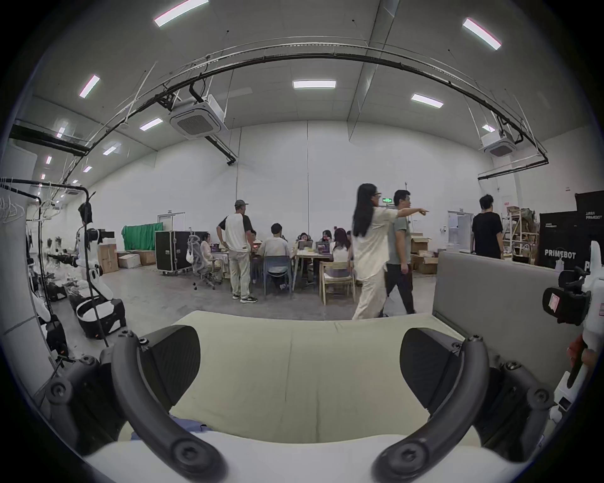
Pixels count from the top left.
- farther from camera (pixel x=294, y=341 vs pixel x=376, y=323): Pixel x=376, y=323.
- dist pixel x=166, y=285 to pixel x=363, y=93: 687 centimeters.
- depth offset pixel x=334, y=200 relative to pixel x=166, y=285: 252 centimeters.
